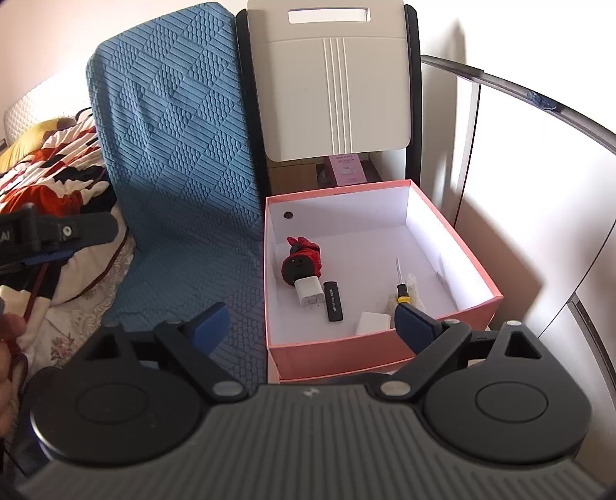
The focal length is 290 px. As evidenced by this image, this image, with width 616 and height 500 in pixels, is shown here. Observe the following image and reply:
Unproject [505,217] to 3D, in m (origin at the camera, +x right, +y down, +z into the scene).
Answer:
(0.363, -0.040, 0.449)

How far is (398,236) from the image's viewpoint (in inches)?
23.16

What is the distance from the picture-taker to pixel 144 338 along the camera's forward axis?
0.248 feet

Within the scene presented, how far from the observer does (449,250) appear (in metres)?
0.437

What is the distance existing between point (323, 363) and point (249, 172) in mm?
365

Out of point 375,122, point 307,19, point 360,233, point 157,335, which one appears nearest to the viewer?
point 157,335

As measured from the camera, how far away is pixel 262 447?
40 millimetres

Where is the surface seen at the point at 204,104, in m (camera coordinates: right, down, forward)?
(-0.196, -0.245, 0.452)

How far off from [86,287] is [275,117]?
1.651 ft

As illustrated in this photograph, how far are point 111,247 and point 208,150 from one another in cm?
32.5

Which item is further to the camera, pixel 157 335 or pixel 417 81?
pixel 417 81

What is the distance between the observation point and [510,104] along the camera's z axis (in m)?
0.368

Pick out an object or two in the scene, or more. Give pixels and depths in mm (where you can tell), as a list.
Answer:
- open pink box (477,277): 354 mm
- cream folding board (331,85): 452 mm
- white block (372,323): 432 mm
- yellow-banded screwdriver (400,285)
- black stick (333,296): 472 mm
- red-and-black doll (302,260): 474 mm

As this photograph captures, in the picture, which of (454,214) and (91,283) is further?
(454,214)

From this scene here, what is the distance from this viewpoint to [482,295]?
0.346 m

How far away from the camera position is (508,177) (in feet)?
1.390

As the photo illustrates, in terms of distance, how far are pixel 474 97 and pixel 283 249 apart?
1.666ft

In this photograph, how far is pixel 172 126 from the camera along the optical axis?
471 millimetres
